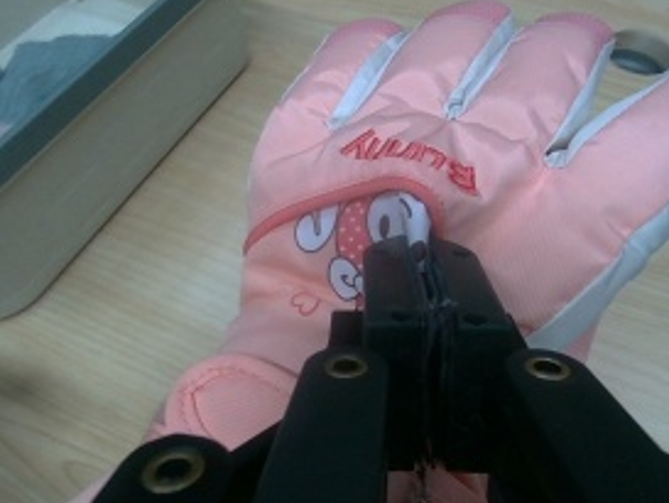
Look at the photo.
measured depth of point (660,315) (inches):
10
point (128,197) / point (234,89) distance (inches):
4
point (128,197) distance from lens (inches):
13
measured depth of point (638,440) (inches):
2
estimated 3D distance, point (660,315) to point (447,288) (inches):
9
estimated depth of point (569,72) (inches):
6
